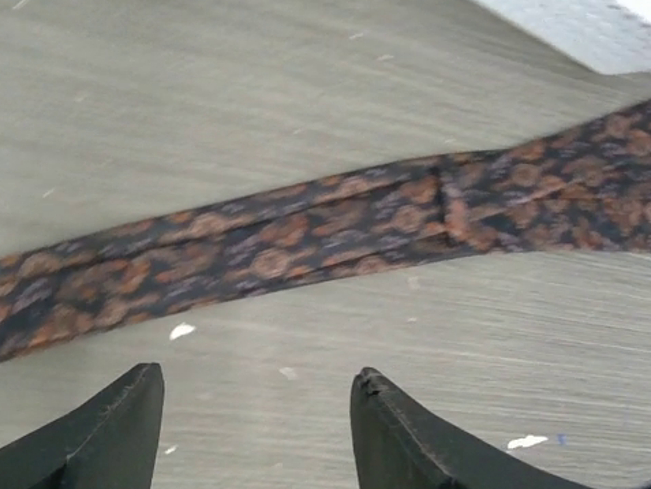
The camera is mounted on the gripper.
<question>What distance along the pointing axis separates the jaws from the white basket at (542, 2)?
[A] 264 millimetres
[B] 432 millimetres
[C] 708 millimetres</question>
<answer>[A]</answer>
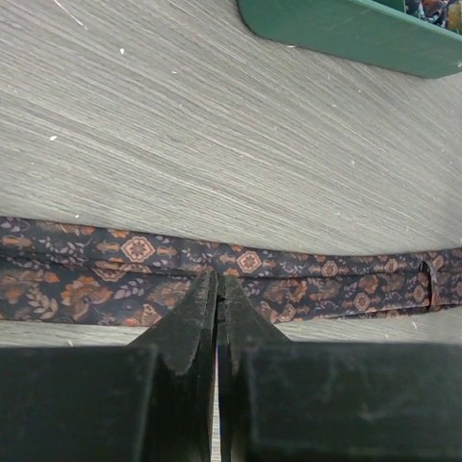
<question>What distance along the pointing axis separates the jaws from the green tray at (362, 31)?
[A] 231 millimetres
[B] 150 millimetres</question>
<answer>[A]</answer>
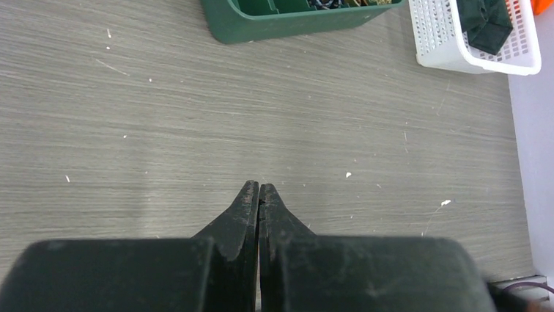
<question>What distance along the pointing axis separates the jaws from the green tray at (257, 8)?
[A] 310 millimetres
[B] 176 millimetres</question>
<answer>[A]</answer>
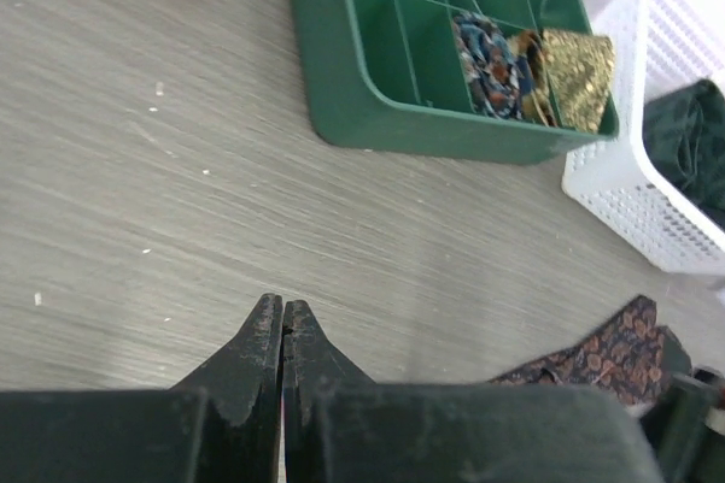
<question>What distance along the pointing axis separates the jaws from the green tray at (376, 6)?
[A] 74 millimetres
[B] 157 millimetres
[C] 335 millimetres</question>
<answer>[C]</answer>
